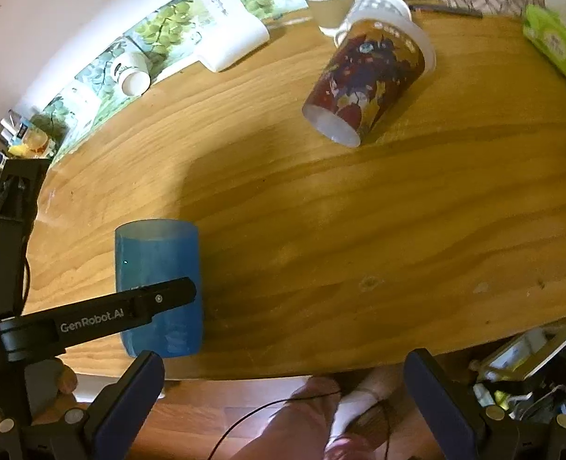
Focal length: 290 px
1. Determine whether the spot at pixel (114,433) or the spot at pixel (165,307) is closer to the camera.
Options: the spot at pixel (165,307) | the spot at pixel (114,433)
the spot at pixel (114,433)
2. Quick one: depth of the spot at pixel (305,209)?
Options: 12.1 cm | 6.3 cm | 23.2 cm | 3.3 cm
23.2 cm
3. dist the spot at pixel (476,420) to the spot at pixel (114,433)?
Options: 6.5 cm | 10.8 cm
10.8 cm
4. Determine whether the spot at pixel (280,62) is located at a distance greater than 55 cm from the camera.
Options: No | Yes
No
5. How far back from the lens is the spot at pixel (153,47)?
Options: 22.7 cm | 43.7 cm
43.7 cm
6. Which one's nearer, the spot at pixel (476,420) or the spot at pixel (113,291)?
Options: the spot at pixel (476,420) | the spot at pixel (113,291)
the spot at pixel (476,420)
